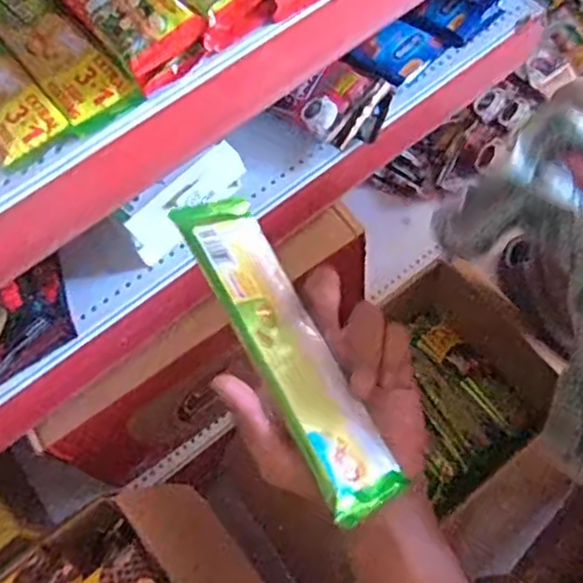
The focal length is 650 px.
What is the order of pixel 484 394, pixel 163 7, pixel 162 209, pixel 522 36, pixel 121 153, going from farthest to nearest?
pixel 484 394 → pixel 522 36 → pixel 162 209 → pixel 121 153 → pixel 163 7

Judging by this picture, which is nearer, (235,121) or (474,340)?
(235,121)

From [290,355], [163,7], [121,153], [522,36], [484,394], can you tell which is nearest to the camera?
[290,355]

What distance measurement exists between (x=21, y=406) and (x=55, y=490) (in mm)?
255

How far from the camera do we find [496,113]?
3.181 ft

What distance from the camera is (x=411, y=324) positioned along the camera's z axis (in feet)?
3.113

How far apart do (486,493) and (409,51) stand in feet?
1.643

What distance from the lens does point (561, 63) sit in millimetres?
978

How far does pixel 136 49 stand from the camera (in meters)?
0.415

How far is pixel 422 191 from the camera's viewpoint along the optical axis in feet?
3.204

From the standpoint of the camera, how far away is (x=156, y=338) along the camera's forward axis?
69.1cm

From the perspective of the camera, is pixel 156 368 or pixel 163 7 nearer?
pixel 163 7

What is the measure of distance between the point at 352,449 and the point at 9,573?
0.479 meters

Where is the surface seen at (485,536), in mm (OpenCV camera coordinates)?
(214, 270, 719)

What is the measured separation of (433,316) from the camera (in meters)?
0.948

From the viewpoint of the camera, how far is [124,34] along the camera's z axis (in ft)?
1.376

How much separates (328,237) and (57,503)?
1.583ft

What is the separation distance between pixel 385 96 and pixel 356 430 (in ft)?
1.365

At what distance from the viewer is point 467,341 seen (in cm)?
93.4

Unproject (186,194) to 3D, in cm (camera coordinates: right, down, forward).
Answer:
(-9.3, -8.7, 58.0)

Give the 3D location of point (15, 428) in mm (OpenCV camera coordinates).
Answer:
(-260, 129, 639)

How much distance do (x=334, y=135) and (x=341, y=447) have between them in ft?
1.272

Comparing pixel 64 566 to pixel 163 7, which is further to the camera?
pixel 64 566
